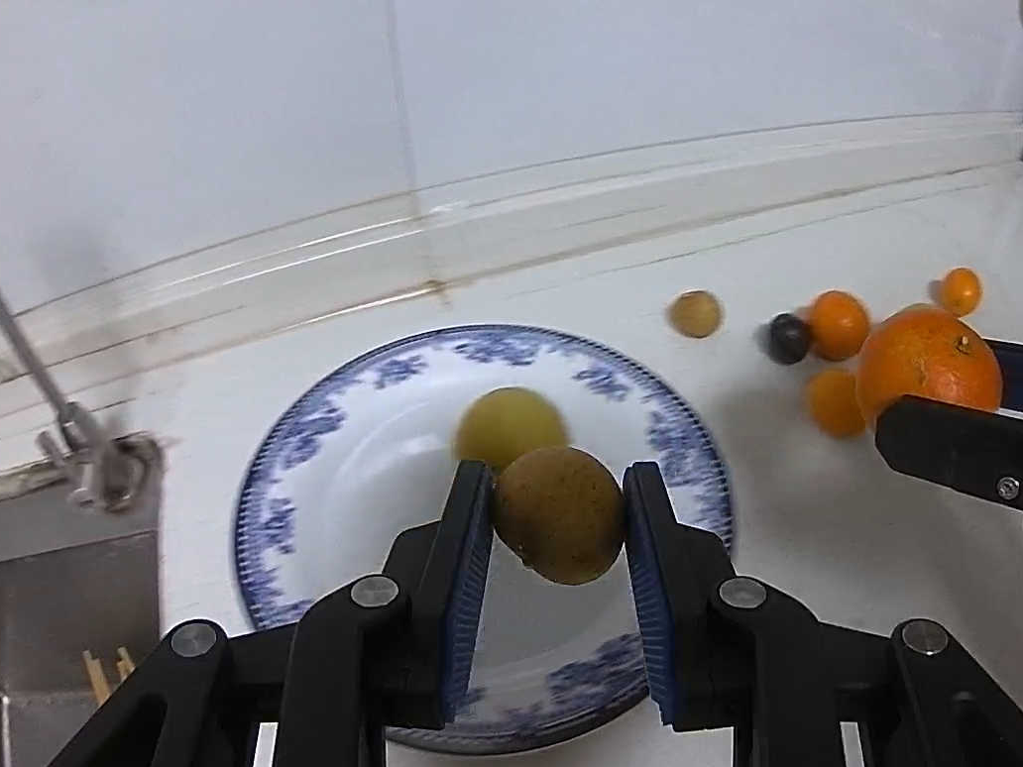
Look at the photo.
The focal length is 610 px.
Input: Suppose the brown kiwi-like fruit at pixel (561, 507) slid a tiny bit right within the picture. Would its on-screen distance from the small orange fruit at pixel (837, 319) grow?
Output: no
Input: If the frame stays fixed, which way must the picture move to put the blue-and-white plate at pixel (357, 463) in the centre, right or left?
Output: right
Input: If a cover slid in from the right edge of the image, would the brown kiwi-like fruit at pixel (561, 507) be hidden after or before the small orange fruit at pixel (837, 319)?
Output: after
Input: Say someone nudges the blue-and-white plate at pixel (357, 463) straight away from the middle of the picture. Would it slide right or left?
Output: left
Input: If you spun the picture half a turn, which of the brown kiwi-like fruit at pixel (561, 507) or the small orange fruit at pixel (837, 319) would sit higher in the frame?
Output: the brown kiwi-like fruit
